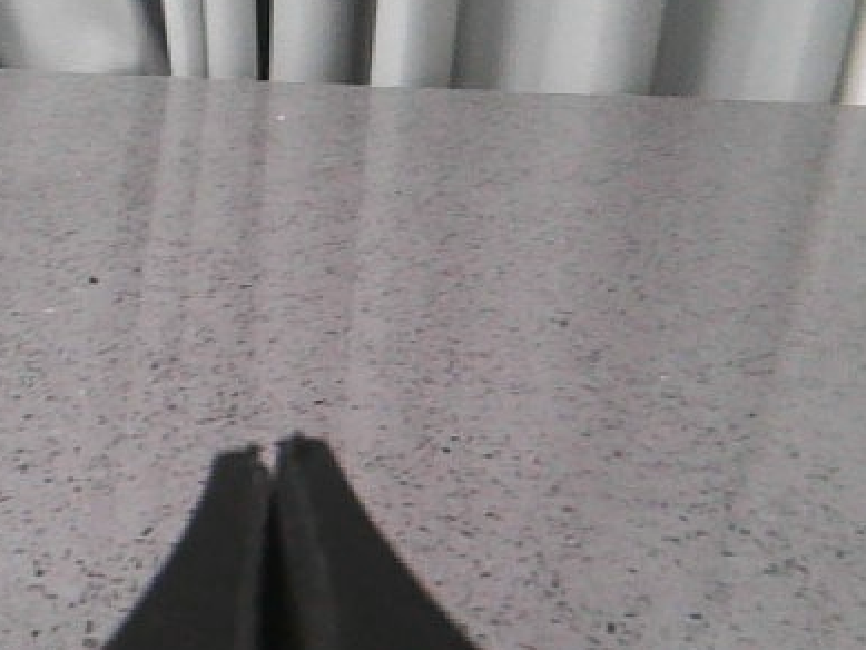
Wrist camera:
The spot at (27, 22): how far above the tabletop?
0.6 inches
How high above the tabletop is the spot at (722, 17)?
1.6 inches
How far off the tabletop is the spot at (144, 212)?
0.0 inches
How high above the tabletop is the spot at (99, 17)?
0.9 inches
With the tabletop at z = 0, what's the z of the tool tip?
3.5 inches
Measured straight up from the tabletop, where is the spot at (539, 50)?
0.7 inches
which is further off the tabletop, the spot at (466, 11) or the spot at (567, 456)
The spot at (466, 11)
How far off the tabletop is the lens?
6.5 inches
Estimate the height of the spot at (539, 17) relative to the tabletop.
1.4 inches
